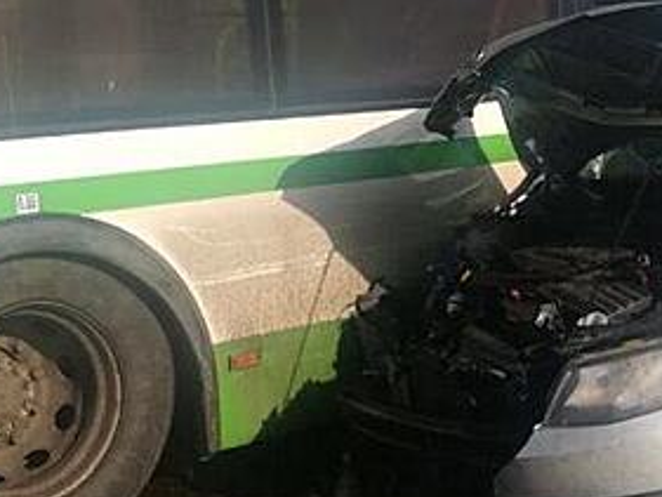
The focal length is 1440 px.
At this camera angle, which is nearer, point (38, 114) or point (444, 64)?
point (38, 114)

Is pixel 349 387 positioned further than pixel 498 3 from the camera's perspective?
No

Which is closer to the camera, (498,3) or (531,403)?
(531,403)

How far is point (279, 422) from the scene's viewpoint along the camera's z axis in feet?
17.0

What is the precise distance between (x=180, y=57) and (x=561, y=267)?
1463 millimetres

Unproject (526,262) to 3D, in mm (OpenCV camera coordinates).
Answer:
(661, 47, 4828)

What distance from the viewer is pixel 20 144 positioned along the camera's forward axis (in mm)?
4525

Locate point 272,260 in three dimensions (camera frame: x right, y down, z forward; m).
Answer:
(-0.20, 0.04, 5.06)

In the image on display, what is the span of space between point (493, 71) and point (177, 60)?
1.08 meters

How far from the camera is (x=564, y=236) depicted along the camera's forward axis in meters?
5.05

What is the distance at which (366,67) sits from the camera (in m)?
5.41

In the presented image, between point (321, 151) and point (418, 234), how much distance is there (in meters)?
0.55

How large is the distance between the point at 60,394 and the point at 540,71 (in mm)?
2020

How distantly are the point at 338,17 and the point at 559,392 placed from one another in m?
1.90

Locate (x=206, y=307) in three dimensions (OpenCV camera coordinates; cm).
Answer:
(-42, 20, 493)

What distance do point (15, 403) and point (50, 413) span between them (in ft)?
0.44

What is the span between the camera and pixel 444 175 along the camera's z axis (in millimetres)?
5582

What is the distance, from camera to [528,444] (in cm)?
401

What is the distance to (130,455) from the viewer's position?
4.92 metres

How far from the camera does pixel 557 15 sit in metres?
5.94

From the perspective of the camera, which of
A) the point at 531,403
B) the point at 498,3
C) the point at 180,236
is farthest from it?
the point at 498,3

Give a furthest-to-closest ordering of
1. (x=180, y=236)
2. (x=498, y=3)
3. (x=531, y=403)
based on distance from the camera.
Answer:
(x=498, y=3), (x=180, y=236), (x=531, y=403)

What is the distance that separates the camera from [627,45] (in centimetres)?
487
